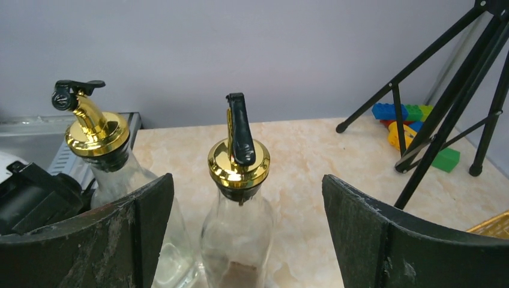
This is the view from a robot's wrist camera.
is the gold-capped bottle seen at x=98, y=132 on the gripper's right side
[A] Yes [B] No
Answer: [B]
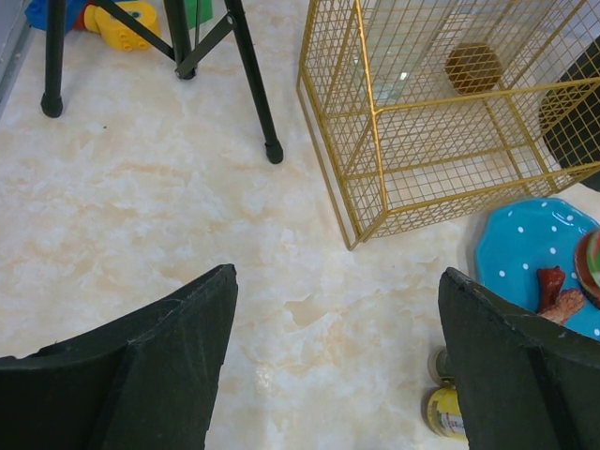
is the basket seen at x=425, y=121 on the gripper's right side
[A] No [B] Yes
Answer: [B]
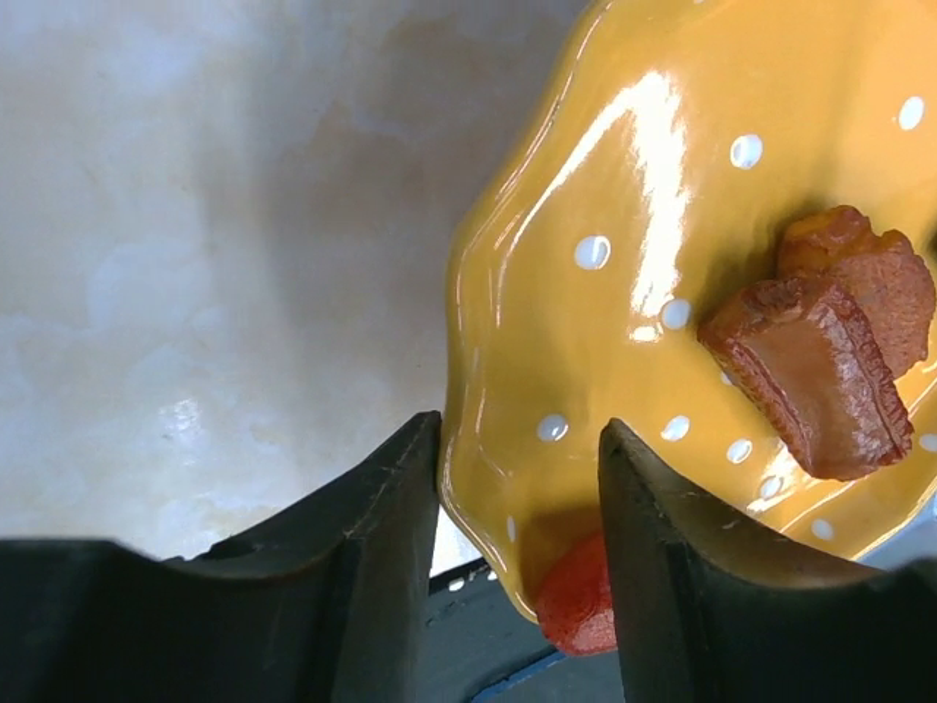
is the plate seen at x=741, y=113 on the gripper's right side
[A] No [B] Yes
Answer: [B]
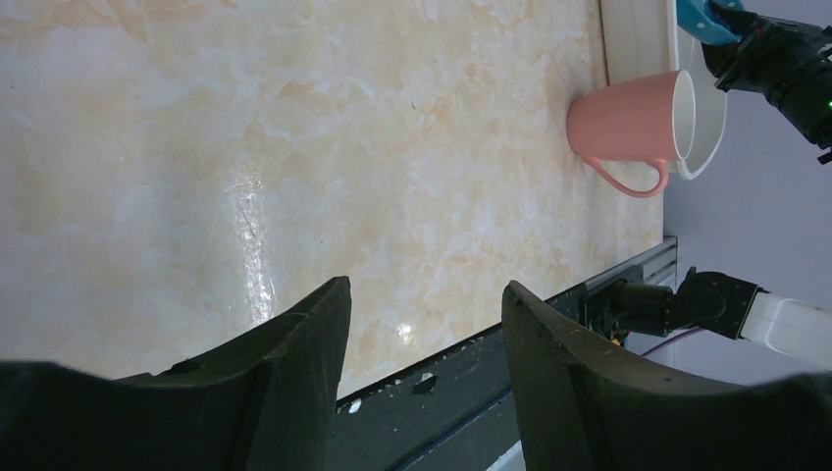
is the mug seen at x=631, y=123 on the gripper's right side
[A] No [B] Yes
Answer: [B]
